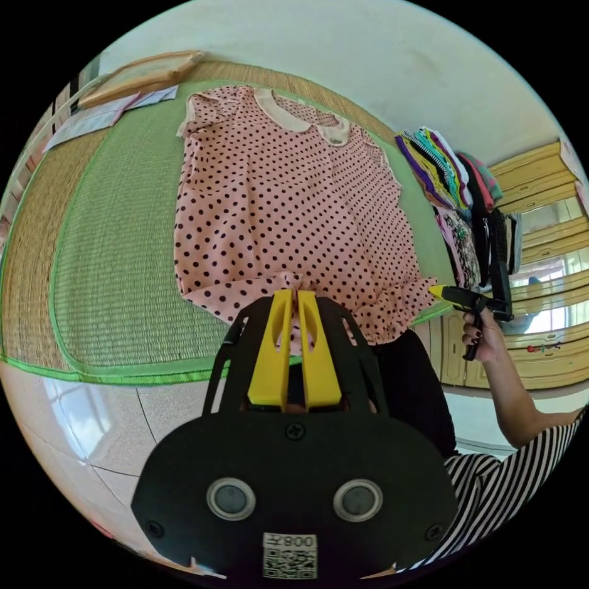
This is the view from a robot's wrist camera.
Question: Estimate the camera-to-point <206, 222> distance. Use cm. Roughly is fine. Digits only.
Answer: 26

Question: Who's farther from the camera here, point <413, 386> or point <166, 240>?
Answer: point <413, 386>

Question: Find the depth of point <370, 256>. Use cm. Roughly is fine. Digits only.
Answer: 41

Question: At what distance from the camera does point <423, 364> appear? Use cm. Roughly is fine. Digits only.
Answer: 39

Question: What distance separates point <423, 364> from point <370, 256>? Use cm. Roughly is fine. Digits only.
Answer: 33

